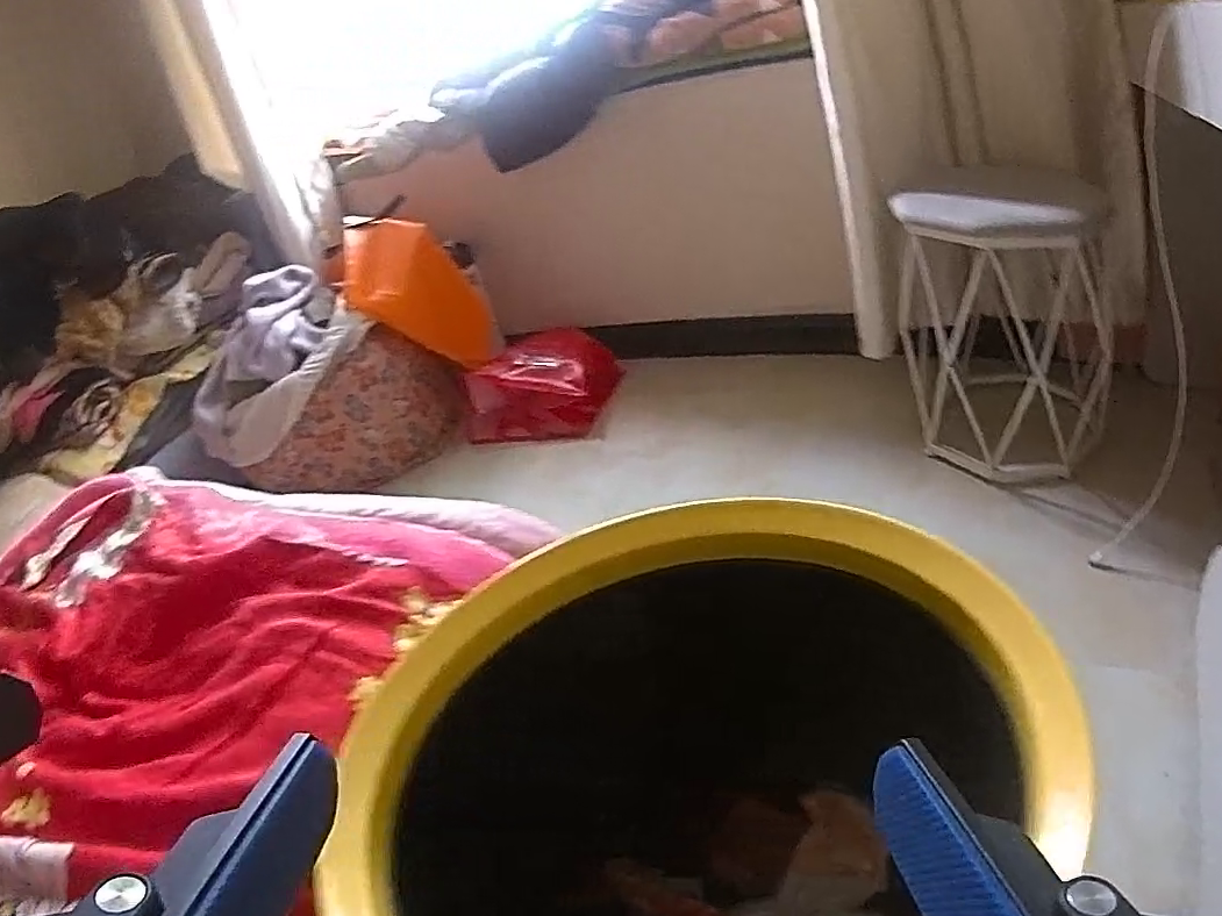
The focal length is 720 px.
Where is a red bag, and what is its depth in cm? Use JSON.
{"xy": [550, 386], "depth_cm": 154.1}
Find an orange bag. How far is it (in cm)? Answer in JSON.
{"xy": [401, 276], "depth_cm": 148.2}
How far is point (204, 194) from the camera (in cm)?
162.9
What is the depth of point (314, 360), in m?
1.439
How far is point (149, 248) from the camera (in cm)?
149.9
